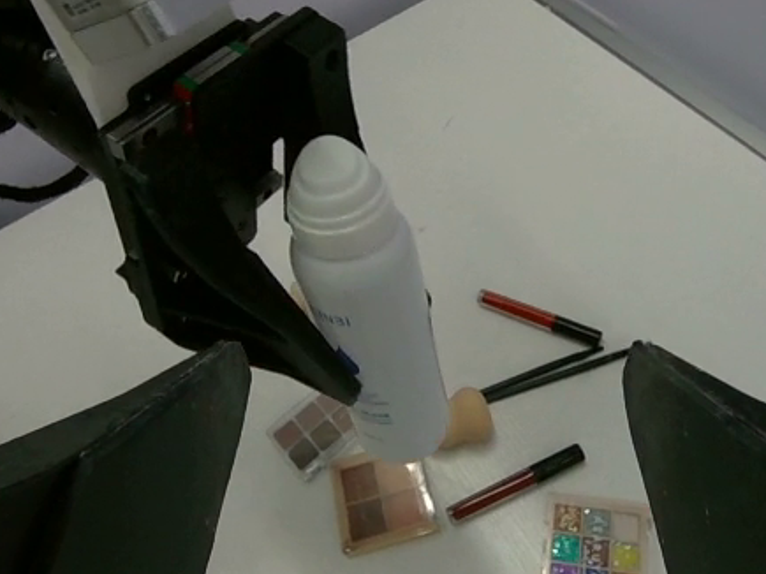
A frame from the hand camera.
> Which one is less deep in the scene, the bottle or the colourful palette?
the bottle
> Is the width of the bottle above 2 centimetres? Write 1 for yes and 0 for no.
1
